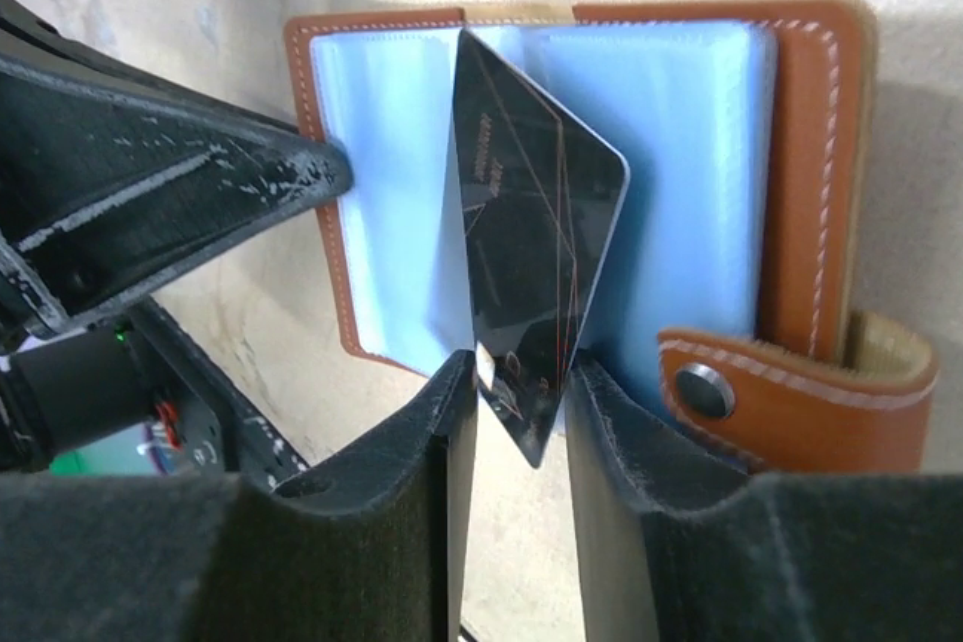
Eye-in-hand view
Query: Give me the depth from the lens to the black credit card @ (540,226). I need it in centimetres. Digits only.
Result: 11.8
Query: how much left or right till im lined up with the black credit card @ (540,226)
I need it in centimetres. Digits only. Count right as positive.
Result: 0.4
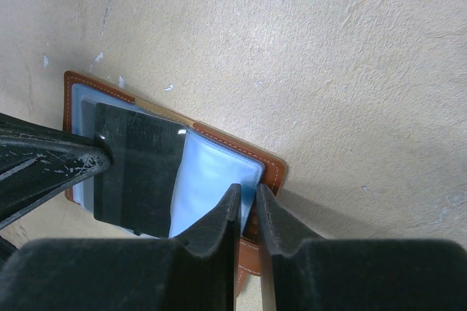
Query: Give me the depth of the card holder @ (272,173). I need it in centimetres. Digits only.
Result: 14.8
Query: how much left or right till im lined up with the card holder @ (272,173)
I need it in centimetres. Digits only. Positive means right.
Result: 1.3
